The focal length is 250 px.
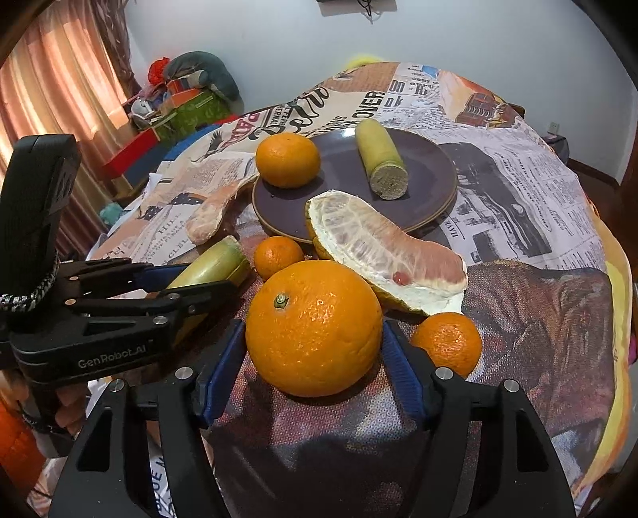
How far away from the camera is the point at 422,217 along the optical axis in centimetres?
16.1

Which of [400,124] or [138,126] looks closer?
[400,124]

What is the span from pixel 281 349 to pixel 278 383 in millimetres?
18

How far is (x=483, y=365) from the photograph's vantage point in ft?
0.332

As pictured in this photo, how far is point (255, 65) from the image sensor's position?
1.177 meters

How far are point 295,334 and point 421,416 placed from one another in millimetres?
55

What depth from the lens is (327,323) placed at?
9.2 centimetres

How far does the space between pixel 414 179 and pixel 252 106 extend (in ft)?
5.614

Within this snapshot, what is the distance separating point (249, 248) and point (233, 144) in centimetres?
24.3

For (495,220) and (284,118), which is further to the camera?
(284,118)

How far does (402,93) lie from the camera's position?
0.411 m

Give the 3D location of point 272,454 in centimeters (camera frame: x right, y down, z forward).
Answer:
(-2.0, 9.5, 9.6)

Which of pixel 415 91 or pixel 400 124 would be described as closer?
pixel 400 124

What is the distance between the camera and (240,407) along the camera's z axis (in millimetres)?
116

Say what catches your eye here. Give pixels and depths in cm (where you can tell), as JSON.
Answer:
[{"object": "newspaper-print cloth", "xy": [518, 191]}, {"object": "dark plate", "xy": [431, 191], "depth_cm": 18.4}]

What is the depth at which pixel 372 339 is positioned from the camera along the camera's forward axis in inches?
3.88

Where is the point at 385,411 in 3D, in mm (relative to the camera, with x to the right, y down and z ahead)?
(36, 72, 102)

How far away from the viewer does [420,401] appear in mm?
64
